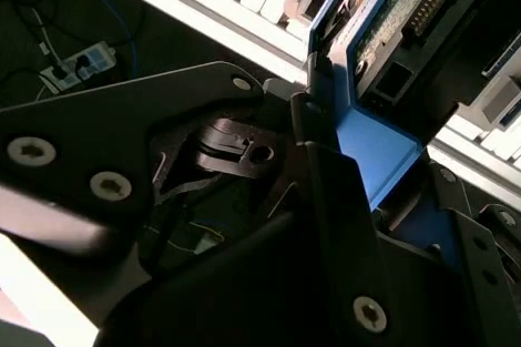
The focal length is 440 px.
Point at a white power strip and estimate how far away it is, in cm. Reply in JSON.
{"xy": [102, 55], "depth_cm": 121.3}
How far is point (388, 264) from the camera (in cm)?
8.5
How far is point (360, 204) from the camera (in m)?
0.087
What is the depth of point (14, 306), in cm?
7.6
